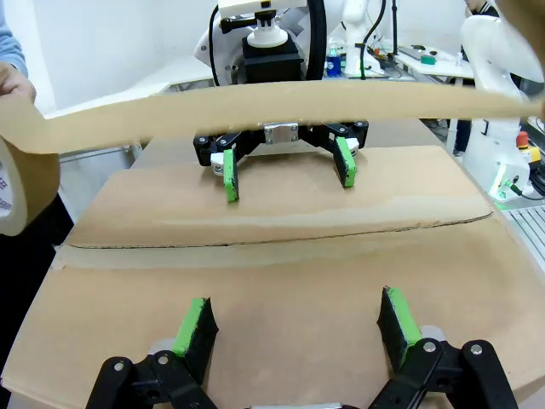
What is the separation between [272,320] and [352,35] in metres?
1.55

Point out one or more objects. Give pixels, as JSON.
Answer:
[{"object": "stretched tape strip", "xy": [281, 101]}]

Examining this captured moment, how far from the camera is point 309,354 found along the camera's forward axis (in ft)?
0.44

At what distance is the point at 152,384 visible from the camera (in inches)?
3.47

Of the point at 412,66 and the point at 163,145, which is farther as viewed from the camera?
the point at 412,66

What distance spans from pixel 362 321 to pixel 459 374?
6.5cm

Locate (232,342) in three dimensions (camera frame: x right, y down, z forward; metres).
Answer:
(-0.022, 0.060, 0.141)

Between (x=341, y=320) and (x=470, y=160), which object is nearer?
(x=341, y=320)

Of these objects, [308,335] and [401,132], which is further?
[401,132]

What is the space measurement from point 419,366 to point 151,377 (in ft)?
0.29

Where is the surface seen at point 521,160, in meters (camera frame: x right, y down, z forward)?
(0.555, -0.135, 0.540)

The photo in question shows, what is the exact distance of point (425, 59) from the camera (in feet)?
4.82

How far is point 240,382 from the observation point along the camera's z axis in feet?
0.41

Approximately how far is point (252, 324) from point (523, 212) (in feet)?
2.17

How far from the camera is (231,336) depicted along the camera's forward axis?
144mm

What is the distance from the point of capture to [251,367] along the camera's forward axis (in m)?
0.13

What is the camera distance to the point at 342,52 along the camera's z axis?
1371 millimetres

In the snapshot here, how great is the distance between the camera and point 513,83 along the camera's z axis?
0.47 m
